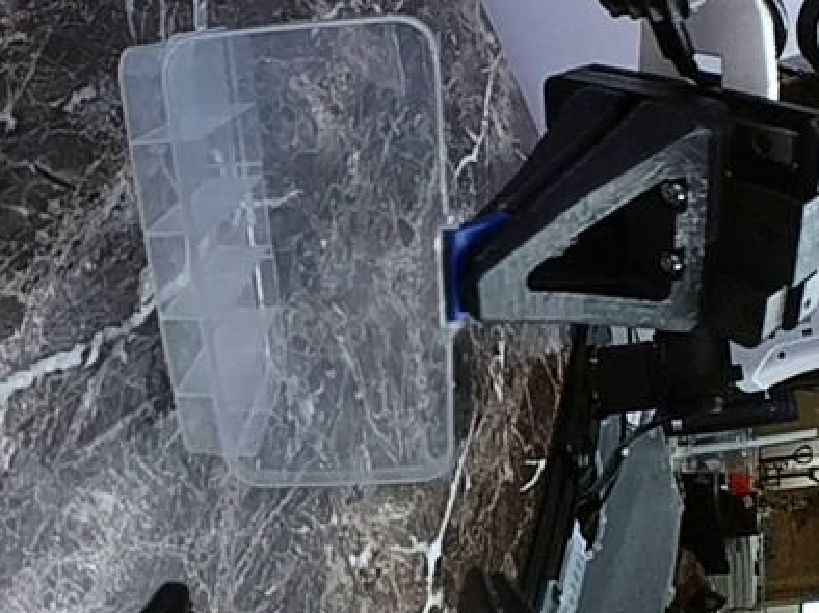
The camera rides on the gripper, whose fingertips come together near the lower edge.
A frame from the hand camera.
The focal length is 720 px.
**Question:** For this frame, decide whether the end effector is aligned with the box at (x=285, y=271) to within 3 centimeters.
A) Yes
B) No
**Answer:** A)

